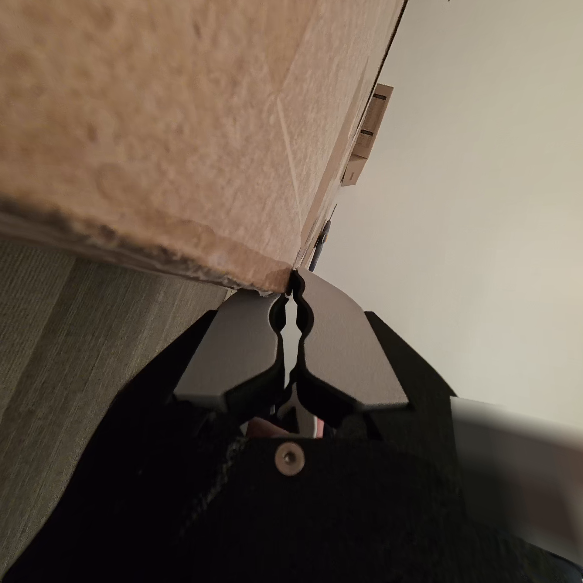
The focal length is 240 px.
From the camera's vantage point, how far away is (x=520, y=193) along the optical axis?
53.19 inches

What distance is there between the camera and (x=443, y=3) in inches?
58.92

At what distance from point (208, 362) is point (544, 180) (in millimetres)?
2022

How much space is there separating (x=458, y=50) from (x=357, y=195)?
43.38 inches

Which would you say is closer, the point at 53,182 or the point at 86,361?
the point at 53,182

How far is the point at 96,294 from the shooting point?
51.8cm

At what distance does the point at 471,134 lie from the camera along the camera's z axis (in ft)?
4.569

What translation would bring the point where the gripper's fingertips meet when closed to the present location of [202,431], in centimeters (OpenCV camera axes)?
(-2.0, 4.4, -8.5)

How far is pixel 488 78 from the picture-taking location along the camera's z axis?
4.697 feet

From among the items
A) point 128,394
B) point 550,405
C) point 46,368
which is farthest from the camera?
point 550,405

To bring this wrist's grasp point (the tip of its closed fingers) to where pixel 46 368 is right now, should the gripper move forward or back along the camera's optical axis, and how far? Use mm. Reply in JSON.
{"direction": "forward", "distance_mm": 312}

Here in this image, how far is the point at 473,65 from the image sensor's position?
4.737 ft

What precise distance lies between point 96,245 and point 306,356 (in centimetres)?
5.8

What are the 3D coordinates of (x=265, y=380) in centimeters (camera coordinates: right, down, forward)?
(-0.7, 2.5, 6.8)

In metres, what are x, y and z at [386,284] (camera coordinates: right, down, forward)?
(0.508, -0.035, 1.310)

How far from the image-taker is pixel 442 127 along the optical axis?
1401mm

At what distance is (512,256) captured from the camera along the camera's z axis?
131.2cm

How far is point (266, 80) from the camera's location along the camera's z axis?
0.167ft

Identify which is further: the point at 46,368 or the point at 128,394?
the point at 46,368

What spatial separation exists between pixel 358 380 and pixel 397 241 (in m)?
1.409

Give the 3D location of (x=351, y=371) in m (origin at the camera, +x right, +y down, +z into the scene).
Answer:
(0.017, 0.023, 0.071)

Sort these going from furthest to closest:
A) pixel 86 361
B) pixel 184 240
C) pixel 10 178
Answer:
pixel 86 361 > pixel 184 240 > pixel 10 178

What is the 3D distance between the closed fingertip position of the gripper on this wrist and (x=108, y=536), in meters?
0.119

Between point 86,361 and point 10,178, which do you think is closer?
point 10,178

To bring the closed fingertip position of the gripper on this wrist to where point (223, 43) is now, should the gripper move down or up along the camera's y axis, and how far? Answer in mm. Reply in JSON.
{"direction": "up", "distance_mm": 27}
